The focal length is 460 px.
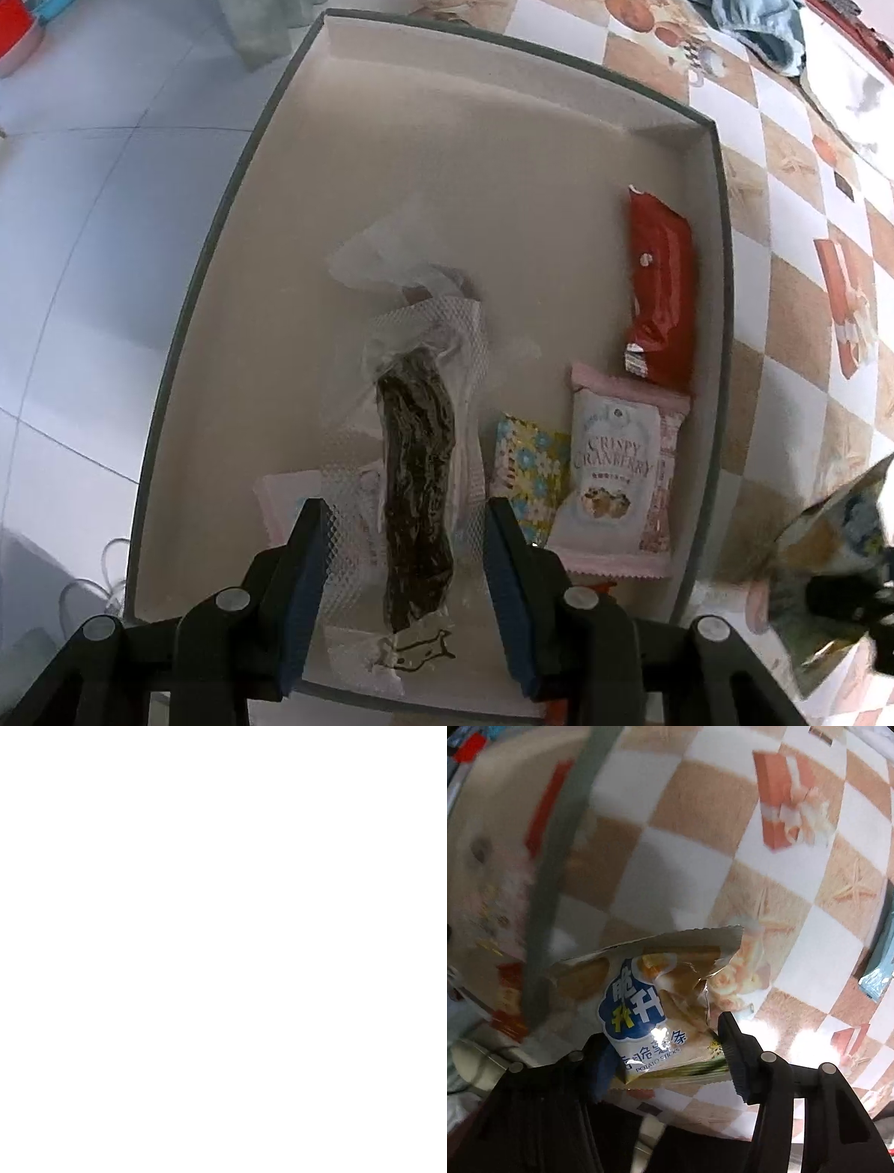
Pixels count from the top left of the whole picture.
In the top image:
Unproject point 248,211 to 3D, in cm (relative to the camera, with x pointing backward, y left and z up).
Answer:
(-17.2, 8.1, 6.5)

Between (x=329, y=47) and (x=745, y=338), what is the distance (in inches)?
10.28

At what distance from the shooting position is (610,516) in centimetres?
16.2

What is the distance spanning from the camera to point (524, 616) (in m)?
0.072

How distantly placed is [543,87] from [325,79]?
112 millimetres

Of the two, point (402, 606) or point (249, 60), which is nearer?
point (402, 606)

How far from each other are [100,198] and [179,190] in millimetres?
232

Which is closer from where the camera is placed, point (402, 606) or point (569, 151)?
point (402, 606)

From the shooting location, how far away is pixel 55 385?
0.693m

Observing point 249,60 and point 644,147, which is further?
point 249,60

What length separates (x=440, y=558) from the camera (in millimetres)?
110

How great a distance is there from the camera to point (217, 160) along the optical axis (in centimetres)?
81.0

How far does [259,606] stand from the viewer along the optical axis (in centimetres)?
6.8

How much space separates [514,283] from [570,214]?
4.7 cm

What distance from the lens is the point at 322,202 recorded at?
193 mm

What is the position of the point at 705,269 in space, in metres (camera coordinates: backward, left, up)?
(-0.190, -0.122, 0.045)

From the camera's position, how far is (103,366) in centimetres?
70.9

